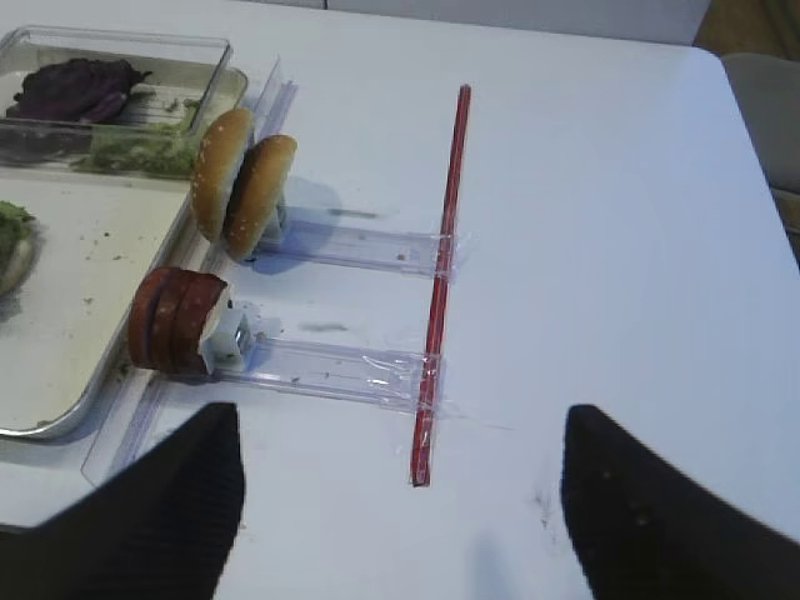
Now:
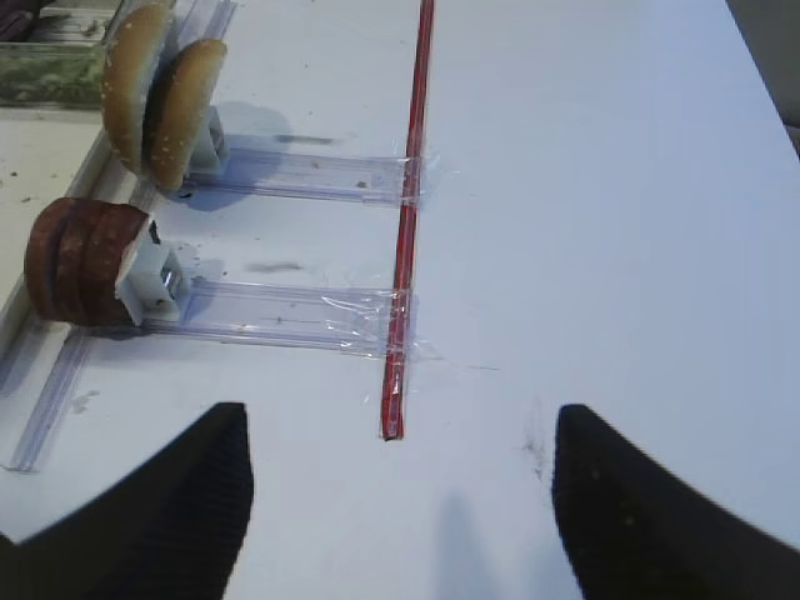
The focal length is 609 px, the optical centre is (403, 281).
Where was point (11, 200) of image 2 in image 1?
[105, 258]
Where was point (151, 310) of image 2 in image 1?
[222, 362]
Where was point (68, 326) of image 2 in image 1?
[151, 372]
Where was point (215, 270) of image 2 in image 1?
[274, 328]
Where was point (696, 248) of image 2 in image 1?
[694, 329]
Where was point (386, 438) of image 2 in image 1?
[414, 484]
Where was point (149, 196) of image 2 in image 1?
[220, 259]
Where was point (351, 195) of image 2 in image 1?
[392, 266]
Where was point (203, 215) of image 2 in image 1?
[264, 278]
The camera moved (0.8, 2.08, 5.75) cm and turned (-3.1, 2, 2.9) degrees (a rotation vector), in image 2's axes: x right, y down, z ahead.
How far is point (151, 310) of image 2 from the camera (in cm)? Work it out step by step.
In image 1: (222, 362)
Lens distortion: small
With the camera's turn undone = (222, 362) rotated by (3.1, -2, -2.9) degrees = (203, 339)
Disparity in x = 203 − 151 = 52 px
Pixels from centre = 203 − 403 = -200 px
Depth = (focal length × move right − pixels from centre × move ahead) / disparity = (609 × 0.8 − (-200) × 5.75) / 52 = (487.2 − (-1150)) / 52 = 1637.2 / 52 = 31.5 cm
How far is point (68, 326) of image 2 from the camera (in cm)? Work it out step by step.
In image 1: (151, 372)
Lens distortion: small
With the camera's turn undone = (151, 372) rotated by (3.1, -2, -2.9) degrees = (132, 353)
Disparity in x = 132 − 68 = 64 px
Pixels from centre = 132 − 403 = -271 px
Depth = (focal length × move right − pixels from centre × move ahead) / disparity = (609 × 0.8 − (-271) × 5.75) / 64 = (487.2 − (-1558.25)) / 64 = 2045.45 / 64 = 32.0 cm
